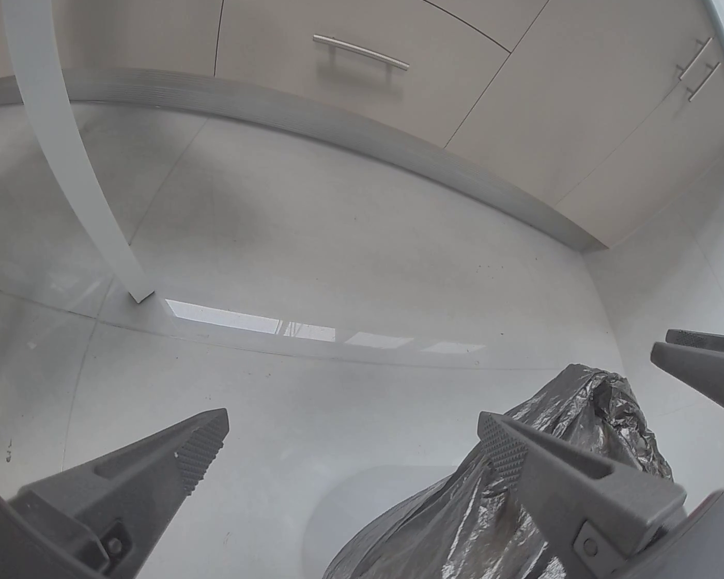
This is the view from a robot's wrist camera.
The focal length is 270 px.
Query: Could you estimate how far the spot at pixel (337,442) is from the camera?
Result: approx. 27.6 cm
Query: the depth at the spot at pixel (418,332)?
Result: approx. 39.4 cm
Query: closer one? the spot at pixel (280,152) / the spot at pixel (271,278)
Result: the spot at pixel (271,278)
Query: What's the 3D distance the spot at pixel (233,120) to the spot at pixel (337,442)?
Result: approx. 61.4 cm
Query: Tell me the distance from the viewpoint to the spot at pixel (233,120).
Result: approx. 46.7 cm
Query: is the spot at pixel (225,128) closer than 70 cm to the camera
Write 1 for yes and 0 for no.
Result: 1
